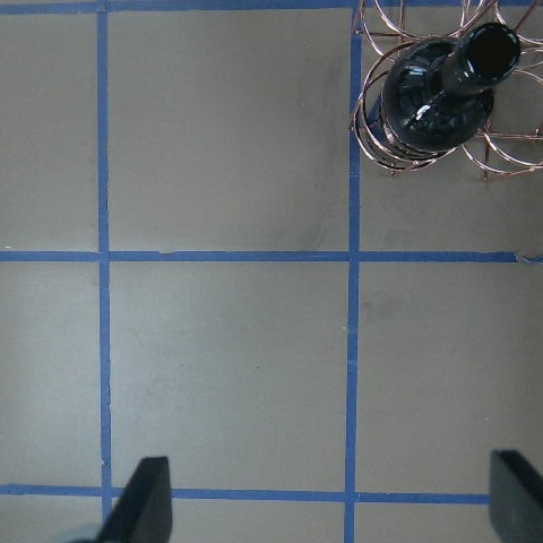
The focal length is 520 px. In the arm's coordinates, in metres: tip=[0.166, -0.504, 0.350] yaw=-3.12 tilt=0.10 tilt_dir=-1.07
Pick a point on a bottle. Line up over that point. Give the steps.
Bottle: at (437, 95)
Spot straight below the gripper: (317, 328)
Gap right in the image ≈ 0.071 m
Gap up in the image ≈ 0.160 m
Image right, in the arm's axes = (cos(yaw), sin(yaw)) = (cos(-3.12), sin(-3.12)) = (-1.000, -0.022)
Image up, in the arm's axes = (-sin(yaw), cos(yaw)) = (0.022, -1.000)
Move = gap right * image right + gap up * image up = 0.071 * (-1.000, -0.022) + 0.160 * (0.022, -1.000) = (-0.067, -0.162) m
Target = tip + move = (0.166, -0.504) + (-0.067, -0.162) = (0.099, -0.666) m
Distance to move = sqrt((-0.067)^2 + (-0.162)^2) = 0.175 m
Lined up before moving (within 0.02 m)? 0.175 >= 0.02, so no
